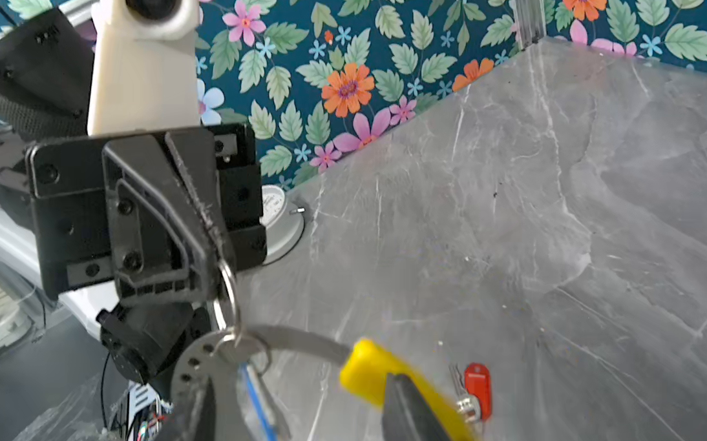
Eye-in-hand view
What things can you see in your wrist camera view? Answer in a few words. Robot arm, metal ring, yellow object, red-tagged item, grey marbled surface, floral wallpaper
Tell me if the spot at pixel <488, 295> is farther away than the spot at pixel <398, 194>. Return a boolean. False
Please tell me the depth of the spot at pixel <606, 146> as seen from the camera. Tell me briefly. Estimated at 58.4 centimetres.
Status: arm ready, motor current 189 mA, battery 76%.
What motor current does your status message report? My status message reports a motor current of 189 mA.
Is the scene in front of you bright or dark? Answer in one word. Bright
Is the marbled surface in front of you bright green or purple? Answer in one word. Grey
